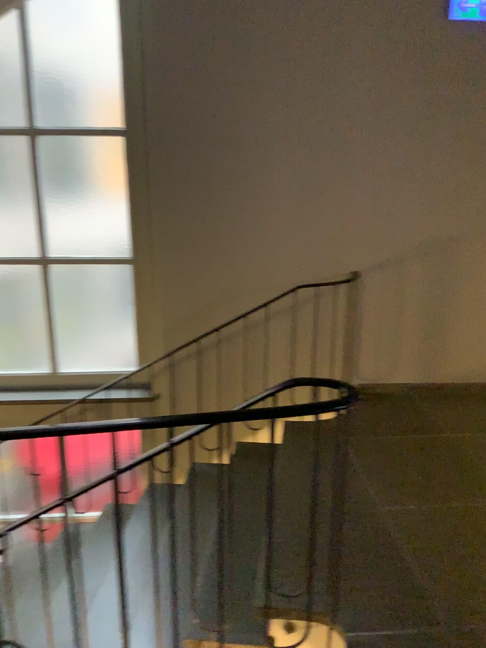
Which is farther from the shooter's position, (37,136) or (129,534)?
(37,136)

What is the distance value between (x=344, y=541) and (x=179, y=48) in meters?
2.95

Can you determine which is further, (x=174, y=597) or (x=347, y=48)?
(x=347, y=48)

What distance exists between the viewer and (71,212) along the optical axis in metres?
3.78

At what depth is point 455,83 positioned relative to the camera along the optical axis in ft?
11.4

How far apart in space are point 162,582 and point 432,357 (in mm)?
2492

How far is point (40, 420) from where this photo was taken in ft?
13.4

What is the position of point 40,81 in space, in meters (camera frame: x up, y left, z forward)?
(1.56, 1.34, 3.56)

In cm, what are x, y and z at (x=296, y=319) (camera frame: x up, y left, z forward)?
(-1, -39, 383)

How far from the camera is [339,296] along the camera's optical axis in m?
3.81

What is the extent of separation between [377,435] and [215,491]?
104cm

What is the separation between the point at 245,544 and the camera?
2.53m

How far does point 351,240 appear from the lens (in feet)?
12.1

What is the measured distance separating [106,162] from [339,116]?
1.61 meters

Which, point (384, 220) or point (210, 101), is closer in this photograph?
point (210, 101)

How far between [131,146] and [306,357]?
1905 mm

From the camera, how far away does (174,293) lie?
3.73 metres

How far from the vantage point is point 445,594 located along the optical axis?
6.66 feet

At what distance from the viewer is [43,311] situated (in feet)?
12.9

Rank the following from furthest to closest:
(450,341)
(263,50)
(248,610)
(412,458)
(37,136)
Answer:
(450,341)
(37,136)
(263,50)
(412,458)
(248,610)

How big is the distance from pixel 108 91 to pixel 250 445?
2.53 metres

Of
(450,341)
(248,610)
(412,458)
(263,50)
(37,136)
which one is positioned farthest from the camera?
(450,341)

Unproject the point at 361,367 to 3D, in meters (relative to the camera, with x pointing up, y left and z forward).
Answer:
(-0.37, -0.88, 3.94)
